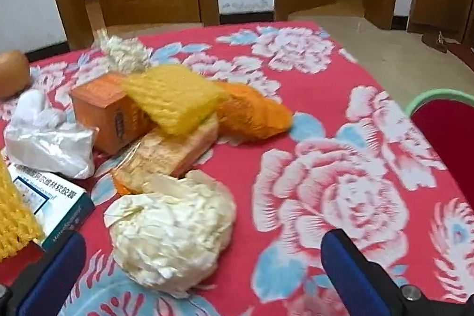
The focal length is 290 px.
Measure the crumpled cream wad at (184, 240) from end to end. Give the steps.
Actual span ≈ 5.2 cm
Edge pixels: (142, 193), (213, 273)
Span in pixels = √((213 - 142)² + (273 - 193)²) = 107 px
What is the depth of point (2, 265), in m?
0.157
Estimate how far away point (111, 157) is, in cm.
22.3
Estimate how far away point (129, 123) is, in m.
0.214
